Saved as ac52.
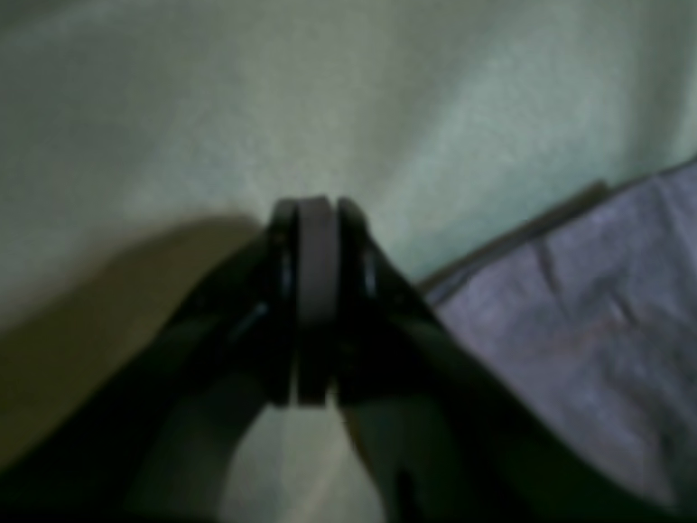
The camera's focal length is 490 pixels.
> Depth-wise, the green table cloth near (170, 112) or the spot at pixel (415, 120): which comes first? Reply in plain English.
The nearer to the camera, of the green table cloth near (170, 112) and the spot at pixel (415, 120), is the green table cloth near (170, 112).
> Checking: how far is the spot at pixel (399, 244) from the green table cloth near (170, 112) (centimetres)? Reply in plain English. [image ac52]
A straight line from the spot at pixel (399, 244) to the green table cloth near (170, 112) would be 7 centimetres long.
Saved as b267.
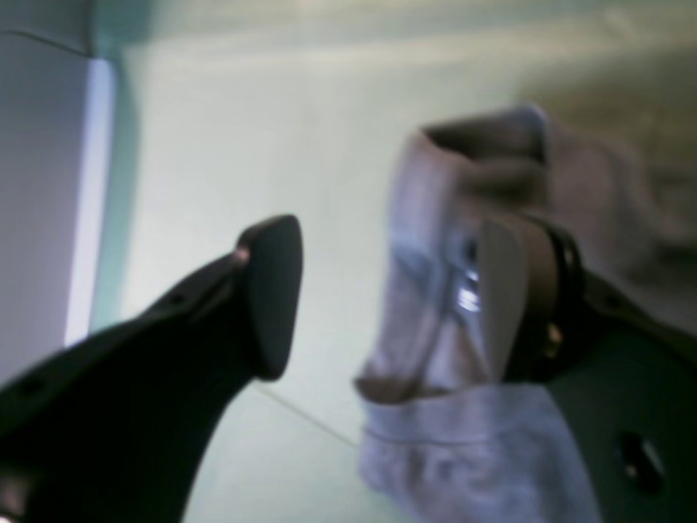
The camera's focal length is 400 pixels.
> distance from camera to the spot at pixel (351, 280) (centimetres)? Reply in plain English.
Measured from the camera, the spot at pixel (351, 280) is 23 centimetres away.
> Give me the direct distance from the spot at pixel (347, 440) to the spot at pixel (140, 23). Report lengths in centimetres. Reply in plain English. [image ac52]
In the real scene, the spot at pixel (347, 440) and the spot at pixel (140, 23) are separated by 12 centimetres, point to point.
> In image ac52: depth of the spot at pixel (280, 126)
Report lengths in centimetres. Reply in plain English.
The spot at pixel (280, 126) sits 13 centimetres from the camera.
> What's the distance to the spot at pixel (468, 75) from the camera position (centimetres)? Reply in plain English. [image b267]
The spot at pixel (468, 75) sits 18 centimetres from the camera.
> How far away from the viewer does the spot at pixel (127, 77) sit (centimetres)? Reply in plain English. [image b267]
From where the picture was taken, the spot at pixel (127, 77) is about 39 centimetres away.
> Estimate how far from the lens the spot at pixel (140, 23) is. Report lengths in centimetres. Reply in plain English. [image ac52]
The camera is separated from the spot at pixel (140, 23) by 11 centimetres.
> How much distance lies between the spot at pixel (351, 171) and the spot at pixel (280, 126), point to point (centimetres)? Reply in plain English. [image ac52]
A string stretched from the spot at pixel (351, 171) to the spot at pixel (280, 126) would measure 2 centimetres.
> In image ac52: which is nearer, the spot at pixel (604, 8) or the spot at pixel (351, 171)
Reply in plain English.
Of the spot at pixel (351, 171) and the spot at pixel (604, 8), the one nearer the lens is the spot at pixel (351, 171).
